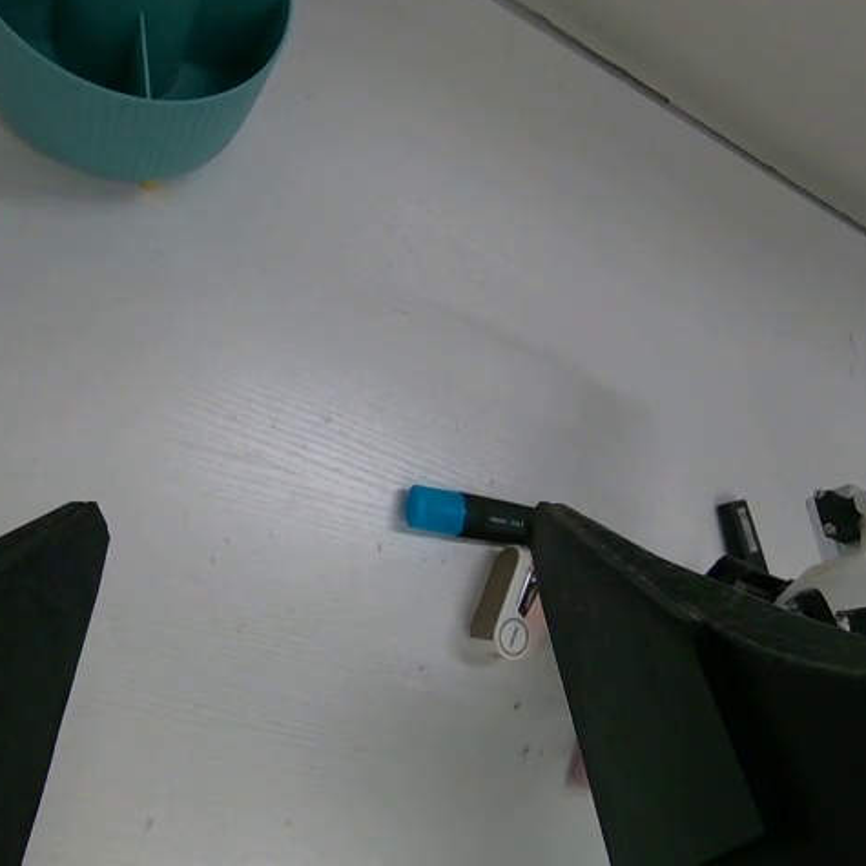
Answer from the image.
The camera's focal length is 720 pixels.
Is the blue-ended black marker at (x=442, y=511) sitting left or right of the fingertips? right
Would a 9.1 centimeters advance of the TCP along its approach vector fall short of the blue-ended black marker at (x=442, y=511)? yes
